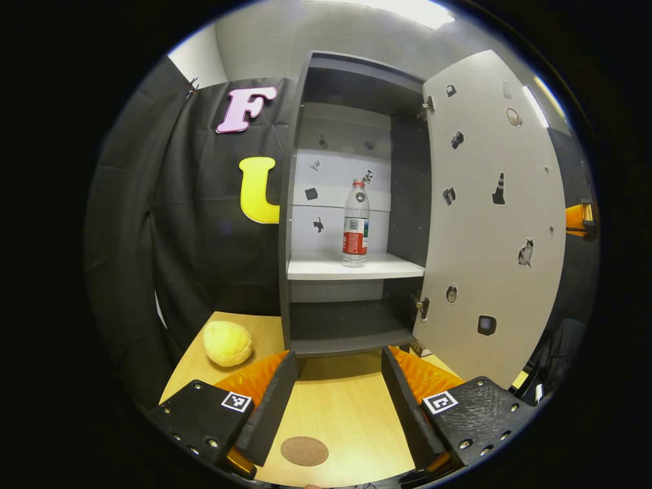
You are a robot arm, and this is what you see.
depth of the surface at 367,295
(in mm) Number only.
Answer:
741
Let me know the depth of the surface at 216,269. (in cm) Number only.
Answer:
81.8
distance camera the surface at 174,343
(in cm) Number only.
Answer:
80.6
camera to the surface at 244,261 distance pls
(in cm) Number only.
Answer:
83.1
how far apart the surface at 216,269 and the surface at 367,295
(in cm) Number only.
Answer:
61.9
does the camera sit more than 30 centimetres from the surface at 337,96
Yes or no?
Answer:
Yes
